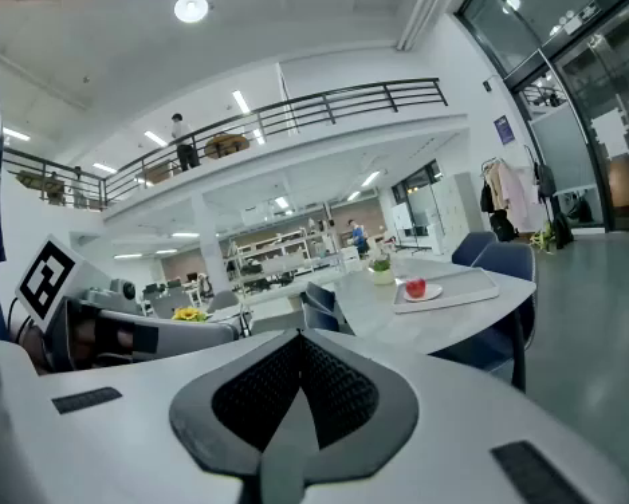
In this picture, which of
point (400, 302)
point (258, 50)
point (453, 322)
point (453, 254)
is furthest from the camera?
point (258, 50)

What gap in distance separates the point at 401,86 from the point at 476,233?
3.698 metres

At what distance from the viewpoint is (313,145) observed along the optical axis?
2.947 metres

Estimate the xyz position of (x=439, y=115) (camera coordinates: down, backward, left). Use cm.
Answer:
(-241.1, -293.7, -232.1)

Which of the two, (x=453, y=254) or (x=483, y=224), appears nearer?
(x=453, y=254)

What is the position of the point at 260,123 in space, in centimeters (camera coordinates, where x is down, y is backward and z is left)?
(-224.7, -308.8, 92.7)

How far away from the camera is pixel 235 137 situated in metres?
3.068

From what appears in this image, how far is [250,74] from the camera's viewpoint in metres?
3.000

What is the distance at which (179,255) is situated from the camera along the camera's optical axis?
5.212 metres

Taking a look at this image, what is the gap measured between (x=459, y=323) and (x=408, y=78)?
186.99 inches

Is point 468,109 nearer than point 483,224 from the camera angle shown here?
Yes

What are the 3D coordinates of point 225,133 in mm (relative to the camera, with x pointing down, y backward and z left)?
(-2110, -3071, 1571)

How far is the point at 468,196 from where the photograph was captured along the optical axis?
11.318 feet

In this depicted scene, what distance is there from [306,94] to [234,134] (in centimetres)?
156.3

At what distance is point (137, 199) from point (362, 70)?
16.419 ft

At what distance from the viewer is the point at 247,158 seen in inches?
111.92

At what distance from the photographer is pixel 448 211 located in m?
3.931

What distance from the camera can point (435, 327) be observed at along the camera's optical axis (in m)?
0.554

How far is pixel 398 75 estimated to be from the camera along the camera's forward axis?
3111mm

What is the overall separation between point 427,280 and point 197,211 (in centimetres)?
328.5

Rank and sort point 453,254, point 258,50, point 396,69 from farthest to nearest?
point 396,69 → point 258,50 → point 453,254

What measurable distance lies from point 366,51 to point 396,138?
2297mm

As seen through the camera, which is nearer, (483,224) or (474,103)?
(474,103)
